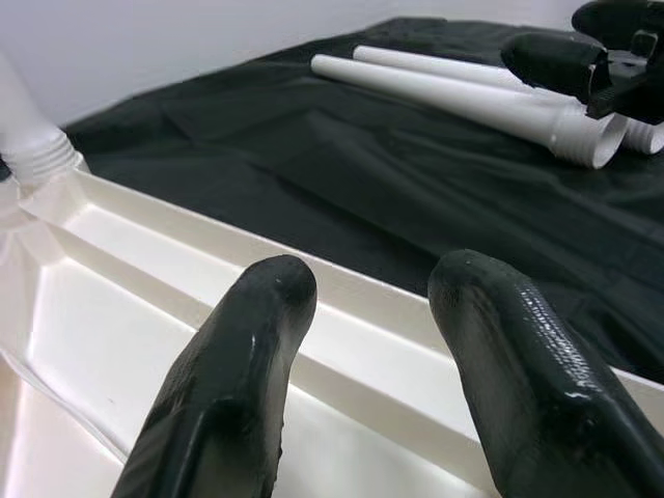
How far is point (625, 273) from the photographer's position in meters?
0.25

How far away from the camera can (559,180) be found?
34.2 cm

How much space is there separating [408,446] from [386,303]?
0.07m

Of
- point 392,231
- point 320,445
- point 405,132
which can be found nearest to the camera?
point 320,445

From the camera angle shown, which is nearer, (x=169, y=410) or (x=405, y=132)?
(x=169, y=410)

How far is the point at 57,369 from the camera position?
0.736ft

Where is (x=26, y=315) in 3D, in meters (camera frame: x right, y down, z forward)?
(-0.188, 0.041, 0.258)

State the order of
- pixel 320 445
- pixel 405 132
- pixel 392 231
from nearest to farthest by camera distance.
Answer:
pixel 320 445 → pixel 392 231 → pixel 405 132

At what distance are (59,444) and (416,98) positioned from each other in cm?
44.8

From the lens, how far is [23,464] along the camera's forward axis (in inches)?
7.18

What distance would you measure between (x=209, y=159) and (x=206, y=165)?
0.043 feet

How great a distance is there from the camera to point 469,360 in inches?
3.16

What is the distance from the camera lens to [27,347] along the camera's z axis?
0.24 metres

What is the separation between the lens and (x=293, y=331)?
0.09 m

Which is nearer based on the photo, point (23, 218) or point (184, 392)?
point (184, 392)

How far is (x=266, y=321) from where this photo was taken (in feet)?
0.23

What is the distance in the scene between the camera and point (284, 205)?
0.33 metres

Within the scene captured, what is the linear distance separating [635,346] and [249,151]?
0.34m

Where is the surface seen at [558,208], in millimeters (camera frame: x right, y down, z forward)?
(165, -29, 312)

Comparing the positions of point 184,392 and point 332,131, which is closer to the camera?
point 184,392

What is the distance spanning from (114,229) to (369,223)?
18.3 cm

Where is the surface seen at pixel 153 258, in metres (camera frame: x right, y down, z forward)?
(-0.116, 0.007, 0.270)

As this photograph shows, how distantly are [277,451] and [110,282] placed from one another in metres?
0.24
